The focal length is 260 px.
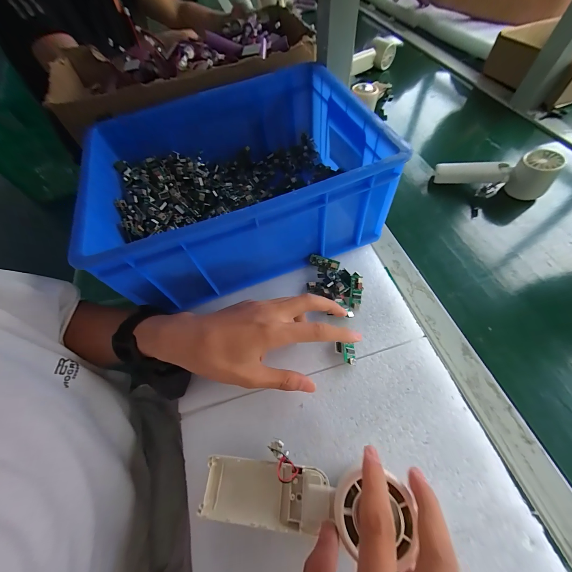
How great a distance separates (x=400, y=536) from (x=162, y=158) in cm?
51.0

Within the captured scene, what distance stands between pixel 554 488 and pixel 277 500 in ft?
0.836

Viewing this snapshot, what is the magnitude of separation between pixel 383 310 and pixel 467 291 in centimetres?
13.9

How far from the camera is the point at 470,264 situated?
0.367 metres

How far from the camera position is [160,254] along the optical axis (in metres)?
0.245

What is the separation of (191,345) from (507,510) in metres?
0.297

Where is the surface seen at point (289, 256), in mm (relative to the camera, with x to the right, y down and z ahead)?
(5, -38, 328)

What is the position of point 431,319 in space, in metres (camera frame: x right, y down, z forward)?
(0.185, 0.042, 0.324)

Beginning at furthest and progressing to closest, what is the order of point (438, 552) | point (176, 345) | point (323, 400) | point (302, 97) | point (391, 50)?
point (391, 50) > point (302, 97) > point (323, 400) > point (176, 345) > point (438, 552)

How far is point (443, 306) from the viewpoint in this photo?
1.091 ft

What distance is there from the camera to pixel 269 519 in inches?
8.11

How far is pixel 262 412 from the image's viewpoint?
26.0cm

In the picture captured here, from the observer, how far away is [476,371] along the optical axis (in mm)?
290

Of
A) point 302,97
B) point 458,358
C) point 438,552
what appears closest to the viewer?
point 438,552

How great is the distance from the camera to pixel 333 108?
35.3 centimetres

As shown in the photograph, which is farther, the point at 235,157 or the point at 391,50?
the point at 391,50

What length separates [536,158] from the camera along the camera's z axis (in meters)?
0.386

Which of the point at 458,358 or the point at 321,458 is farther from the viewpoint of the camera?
the point at 458,358

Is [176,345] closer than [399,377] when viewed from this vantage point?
Yes

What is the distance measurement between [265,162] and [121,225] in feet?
0.848

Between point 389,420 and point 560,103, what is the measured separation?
0.722m

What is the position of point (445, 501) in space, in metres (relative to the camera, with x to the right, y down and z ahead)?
(0.133, 0.180, 0.213)

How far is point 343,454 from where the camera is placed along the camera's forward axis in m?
0.236
